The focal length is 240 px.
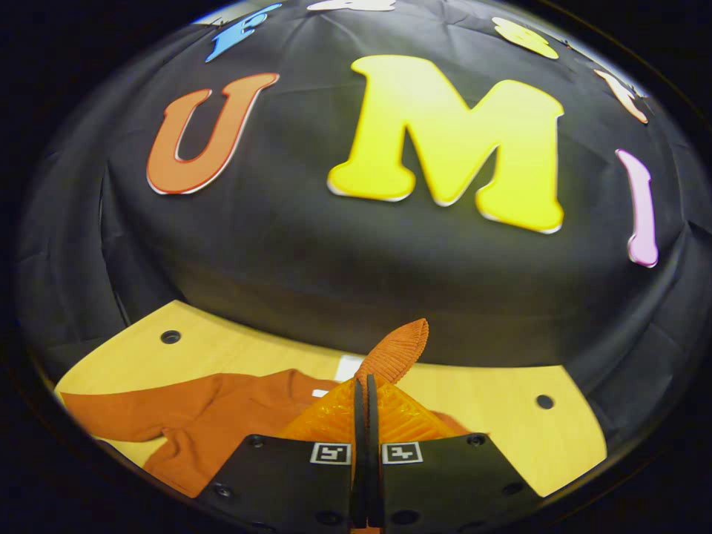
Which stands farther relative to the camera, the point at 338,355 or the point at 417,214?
the point at 338,355

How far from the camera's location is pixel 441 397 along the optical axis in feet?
1.163

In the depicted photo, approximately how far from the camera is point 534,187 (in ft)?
0.832

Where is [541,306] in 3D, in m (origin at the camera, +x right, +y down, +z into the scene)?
(0.333, 0.079, 0.328)

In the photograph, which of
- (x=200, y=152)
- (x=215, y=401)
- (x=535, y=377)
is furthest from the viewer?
(x=535, y=377)

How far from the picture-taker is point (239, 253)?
0.371 meters

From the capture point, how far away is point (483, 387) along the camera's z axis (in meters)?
0.373

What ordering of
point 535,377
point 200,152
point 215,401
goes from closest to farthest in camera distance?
point 215,401 < point 200,152 < point 535,377

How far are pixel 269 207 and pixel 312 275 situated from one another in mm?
137

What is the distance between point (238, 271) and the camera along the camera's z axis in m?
0.389

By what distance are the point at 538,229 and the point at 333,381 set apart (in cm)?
44.3

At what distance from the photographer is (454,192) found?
281 mm

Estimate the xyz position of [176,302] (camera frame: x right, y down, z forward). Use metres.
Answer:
(-0.508, 0.107, 0.521)

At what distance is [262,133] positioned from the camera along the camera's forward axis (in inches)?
11.65

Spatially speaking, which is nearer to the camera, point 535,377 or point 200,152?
point 200,152

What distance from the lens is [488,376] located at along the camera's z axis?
40.5cm

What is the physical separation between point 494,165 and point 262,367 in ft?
1.754

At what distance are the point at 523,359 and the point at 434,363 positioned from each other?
0.222 metres

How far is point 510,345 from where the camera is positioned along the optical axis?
0.383 metres

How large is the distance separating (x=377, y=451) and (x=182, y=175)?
1.689 ft

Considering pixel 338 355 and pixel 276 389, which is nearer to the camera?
pixel 276 389

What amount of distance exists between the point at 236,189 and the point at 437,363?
0.528 meters

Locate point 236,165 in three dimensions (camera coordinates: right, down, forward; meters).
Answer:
(-0.193, -0.185, 0.316)
